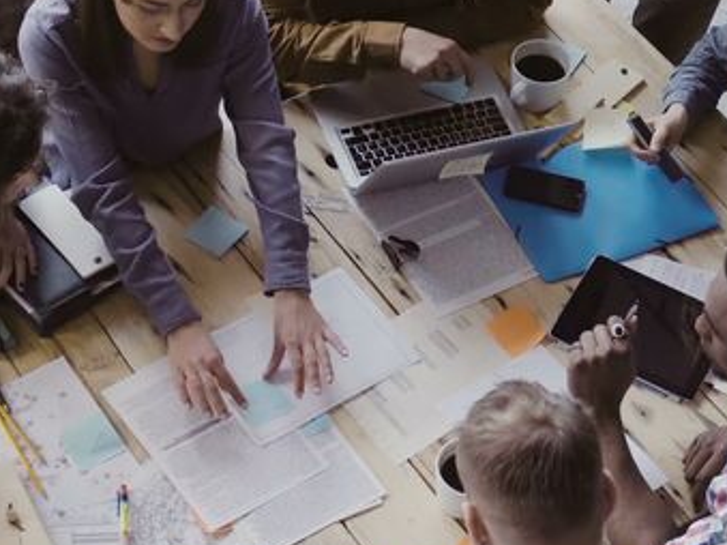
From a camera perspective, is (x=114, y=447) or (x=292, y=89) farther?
(x=292, y=89)

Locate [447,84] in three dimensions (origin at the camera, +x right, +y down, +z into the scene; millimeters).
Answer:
(150, -339, 2986)

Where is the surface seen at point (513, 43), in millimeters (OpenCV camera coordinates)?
(282, -431, 3126)

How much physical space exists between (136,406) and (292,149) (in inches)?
22.1

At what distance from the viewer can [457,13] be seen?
313cm

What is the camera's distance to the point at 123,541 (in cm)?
236

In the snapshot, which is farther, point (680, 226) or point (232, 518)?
point (680, 226)

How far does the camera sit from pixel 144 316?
2650 millimetres

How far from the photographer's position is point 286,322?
8.56 feet

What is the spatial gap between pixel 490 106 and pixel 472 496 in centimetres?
104

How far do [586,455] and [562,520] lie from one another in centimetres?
9

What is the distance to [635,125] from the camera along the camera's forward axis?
9.81ft

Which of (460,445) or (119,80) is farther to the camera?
(119,80)

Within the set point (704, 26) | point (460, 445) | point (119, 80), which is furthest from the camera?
point (704, 26)

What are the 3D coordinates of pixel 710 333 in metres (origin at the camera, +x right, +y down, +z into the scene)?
(0.49, 0.09, 2.35)

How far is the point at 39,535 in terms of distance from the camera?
2312mm

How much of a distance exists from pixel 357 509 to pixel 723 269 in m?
0.64

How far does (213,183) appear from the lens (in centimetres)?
286

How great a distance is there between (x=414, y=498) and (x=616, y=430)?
322 millimetres

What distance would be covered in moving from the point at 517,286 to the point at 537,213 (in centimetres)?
17

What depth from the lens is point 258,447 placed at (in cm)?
249

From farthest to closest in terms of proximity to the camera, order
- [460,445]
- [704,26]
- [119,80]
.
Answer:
[704,26]
[119,80]
[460,445]

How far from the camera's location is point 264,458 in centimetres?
248
